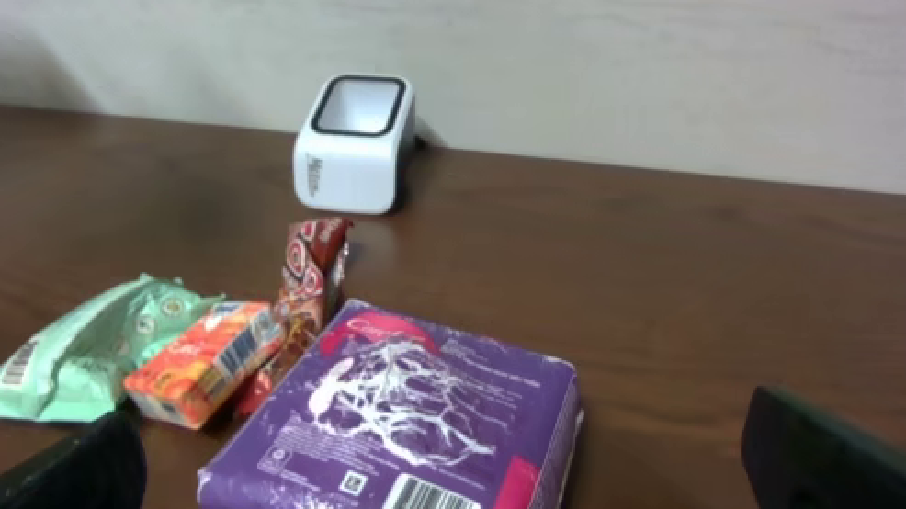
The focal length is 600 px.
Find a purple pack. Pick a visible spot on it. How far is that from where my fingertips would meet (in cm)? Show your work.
Where the fingertips would meet: pixel (427, 455), depth ≈ 9.5 cm
Purple pack: pixel (399, 432), depth ≈ 22.8 cm
Forward = object depth - fingertip depth = 22.8 - 9.5 = 13.3 cm
Right of the fingertips ≈ -1.1 cm
Down from the fingertips ≈ 4.0 cm
Distance = √(forward² + right² + down²) = √(13.3² + (-1.1)² + 4.0²) = 13.9 cm
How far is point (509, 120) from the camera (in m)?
0.574
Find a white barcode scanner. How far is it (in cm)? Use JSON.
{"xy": [355, 142], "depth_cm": 46.6}
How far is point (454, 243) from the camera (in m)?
0.456
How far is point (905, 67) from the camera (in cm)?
47.0
